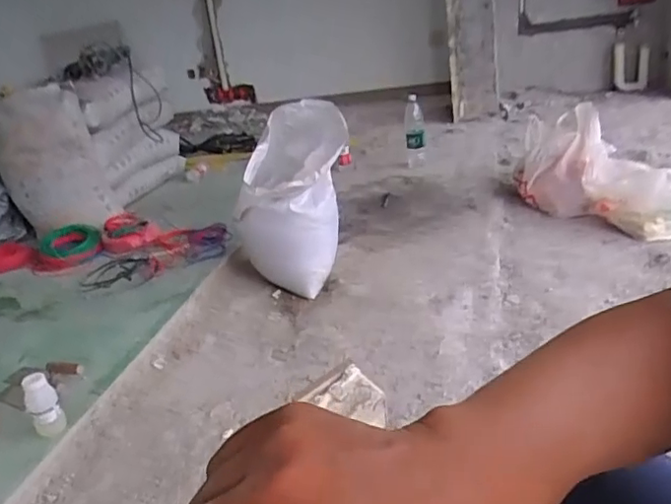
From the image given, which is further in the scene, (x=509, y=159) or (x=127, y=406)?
(x=509, y=159)

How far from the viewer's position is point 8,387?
1399 millimetres

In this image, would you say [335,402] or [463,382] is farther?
[463,382]

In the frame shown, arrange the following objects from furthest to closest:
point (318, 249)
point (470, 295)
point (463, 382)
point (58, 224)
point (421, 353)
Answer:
point (58, 224) > point (318, 249) > point (470, 295) > point (421, 353) > point (463, 382)

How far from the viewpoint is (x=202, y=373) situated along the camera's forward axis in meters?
1.430

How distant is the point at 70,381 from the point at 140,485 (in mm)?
356

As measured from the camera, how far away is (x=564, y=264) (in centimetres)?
165.0

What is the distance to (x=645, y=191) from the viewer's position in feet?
5.413

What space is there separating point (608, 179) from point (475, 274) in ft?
1.551

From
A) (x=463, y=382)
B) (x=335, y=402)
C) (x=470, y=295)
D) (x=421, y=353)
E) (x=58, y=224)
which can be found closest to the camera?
(x=335, y=402)

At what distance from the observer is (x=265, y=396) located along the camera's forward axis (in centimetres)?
136.7

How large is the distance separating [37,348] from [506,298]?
4.124 ft

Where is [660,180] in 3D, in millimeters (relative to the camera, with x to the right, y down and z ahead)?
(892, -195, 1659)

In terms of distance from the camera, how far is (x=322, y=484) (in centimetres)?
19.7

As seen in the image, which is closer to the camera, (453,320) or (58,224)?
(453,320)

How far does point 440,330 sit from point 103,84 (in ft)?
6.518

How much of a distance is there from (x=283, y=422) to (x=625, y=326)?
0.752 ft

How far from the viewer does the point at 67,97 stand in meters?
2.287

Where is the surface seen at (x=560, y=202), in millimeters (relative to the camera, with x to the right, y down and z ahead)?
(677, -149, 1812)

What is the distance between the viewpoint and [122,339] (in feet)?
5.117

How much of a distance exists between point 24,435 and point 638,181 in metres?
1.668

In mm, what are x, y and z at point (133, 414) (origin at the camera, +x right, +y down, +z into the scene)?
(-470, 378, 1358)

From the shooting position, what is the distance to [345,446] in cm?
21.6
